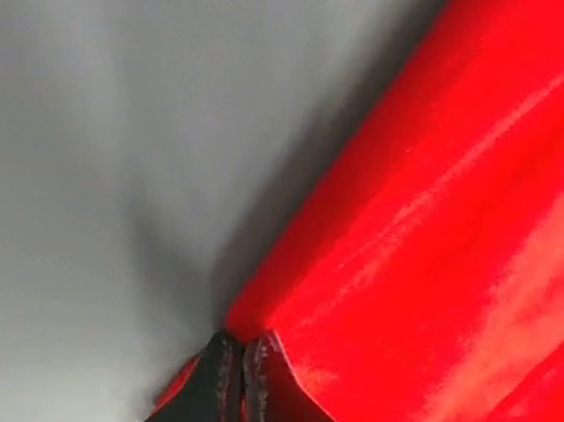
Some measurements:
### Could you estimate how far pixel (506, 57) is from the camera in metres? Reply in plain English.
Depth: 0.118 m.

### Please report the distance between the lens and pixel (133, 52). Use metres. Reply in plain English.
Looks like 0.107 m.

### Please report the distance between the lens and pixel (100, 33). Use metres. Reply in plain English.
I'd say 0.104 m.

